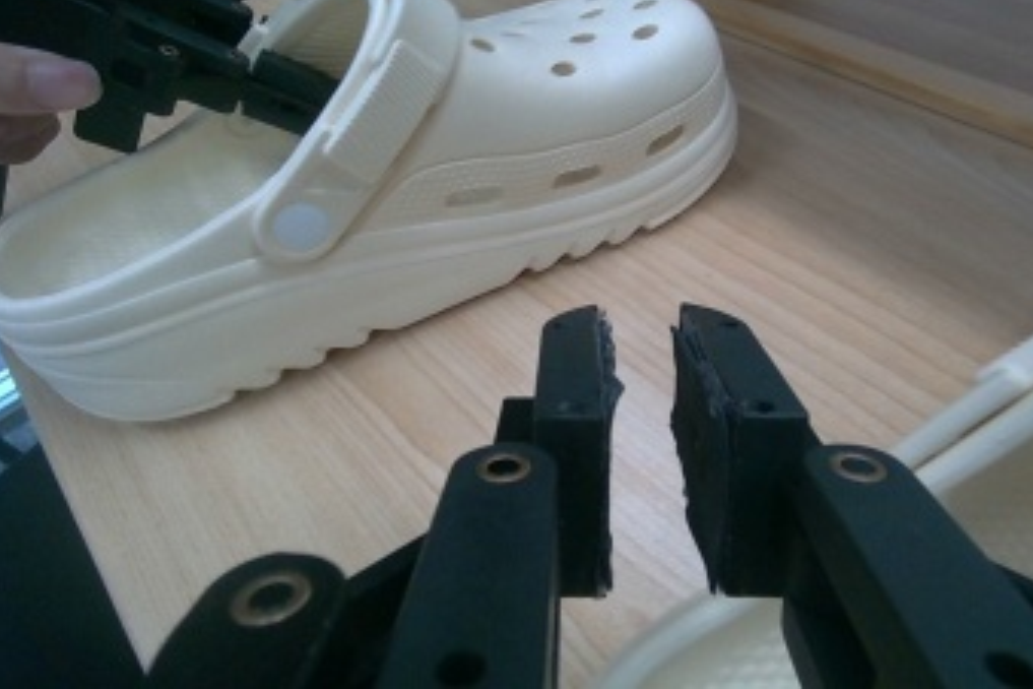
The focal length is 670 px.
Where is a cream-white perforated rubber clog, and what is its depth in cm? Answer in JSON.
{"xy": [525, 132], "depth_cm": 21.2}
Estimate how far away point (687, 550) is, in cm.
18.1
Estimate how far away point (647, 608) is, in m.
0.17
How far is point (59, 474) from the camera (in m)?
0.21
